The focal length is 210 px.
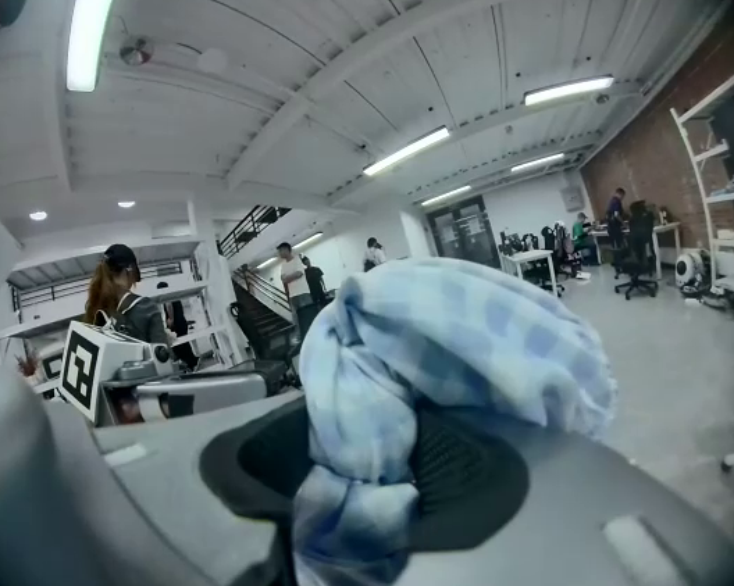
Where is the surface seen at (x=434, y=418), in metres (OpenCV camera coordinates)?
(0.025, 0.047, 0.069)

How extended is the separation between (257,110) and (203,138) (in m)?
0.676

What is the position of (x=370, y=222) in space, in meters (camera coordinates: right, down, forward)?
(0.082, -1.616, 4.685)

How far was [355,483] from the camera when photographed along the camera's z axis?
71 mm

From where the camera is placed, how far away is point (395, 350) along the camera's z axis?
0.080 meters

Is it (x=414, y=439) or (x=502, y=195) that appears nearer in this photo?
(x=414, y=439)

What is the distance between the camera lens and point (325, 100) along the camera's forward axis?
5.644 feet

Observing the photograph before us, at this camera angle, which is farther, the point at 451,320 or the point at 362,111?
the point at 362,111

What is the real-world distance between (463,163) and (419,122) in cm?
195.2

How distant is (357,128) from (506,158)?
3542 mm

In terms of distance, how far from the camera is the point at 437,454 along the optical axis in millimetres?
64

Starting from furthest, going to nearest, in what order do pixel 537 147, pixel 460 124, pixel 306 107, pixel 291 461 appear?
pixel 537 147, pixel 460 124, pixel 306 107, pixel 291 461

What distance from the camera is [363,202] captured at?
15.442 feet

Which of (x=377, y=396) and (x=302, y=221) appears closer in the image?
(x=377, y=396)

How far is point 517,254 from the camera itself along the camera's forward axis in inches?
130.42

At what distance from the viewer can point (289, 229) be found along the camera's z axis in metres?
4.877

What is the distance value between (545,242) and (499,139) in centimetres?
204.4

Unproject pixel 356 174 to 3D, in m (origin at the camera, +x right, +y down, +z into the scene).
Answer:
(-0.185, -2.165, 3.519)

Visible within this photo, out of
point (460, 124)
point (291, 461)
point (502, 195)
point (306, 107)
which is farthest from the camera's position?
point (502, 195)

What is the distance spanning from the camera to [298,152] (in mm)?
2466

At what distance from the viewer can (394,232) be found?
4.552 meters

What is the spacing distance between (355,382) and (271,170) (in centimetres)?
346.8

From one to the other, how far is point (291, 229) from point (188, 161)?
10.094 ft
